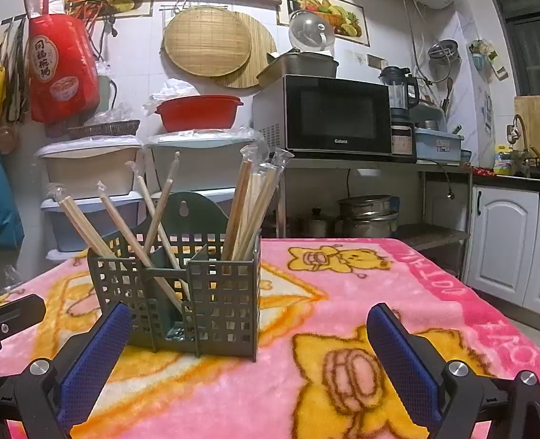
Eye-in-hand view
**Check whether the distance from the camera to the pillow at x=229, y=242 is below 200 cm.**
pillow not visible

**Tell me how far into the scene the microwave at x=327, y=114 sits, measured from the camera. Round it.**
92 cm

